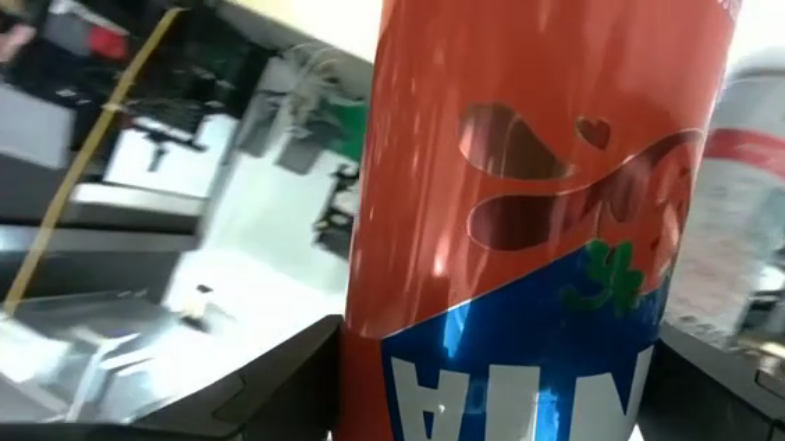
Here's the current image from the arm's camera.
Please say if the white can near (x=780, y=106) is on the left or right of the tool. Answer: right
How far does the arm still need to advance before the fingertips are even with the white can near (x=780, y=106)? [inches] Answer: approximately 5.0 in
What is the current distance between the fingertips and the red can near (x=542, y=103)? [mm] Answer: approximately 62 mm
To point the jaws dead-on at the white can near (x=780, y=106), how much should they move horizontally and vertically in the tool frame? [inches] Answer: right by 6.1 in, then up by 2.0 in
